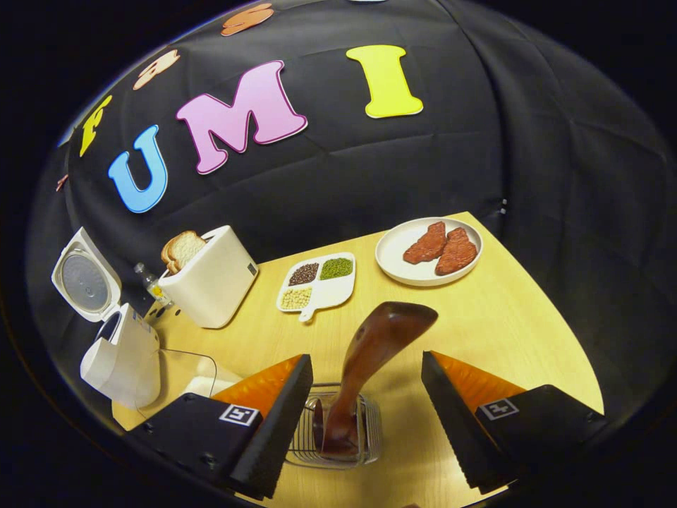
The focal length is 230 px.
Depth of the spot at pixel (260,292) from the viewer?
0.492 meters
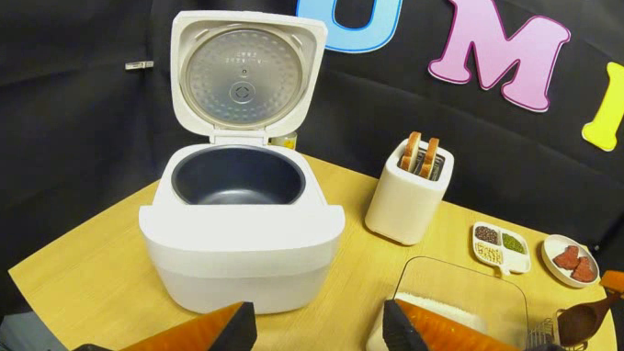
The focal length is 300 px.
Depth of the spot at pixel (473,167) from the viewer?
0.717 meters
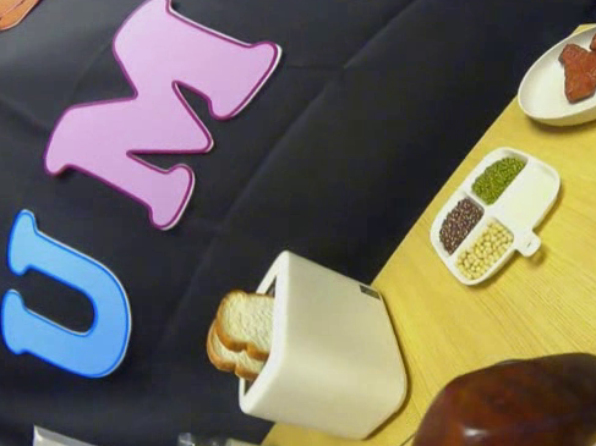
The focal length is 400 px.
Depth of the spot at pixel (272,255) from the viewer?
0.667 meters
